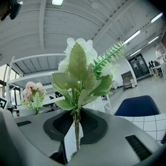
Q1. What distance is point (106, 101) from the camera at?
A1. Roughly 119.5cm.

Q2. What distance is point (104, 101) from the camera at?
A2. Roughly 131.2cm.

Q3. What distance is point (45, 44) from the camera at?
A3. Roughly 116.2cm.

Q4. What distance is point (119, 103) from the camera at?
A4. Roughly 210.5cm.

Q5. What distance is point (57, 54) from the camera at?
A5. Roughly 82.4cm.

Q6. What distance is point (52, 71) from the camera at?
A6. Roughly 124.5cm.

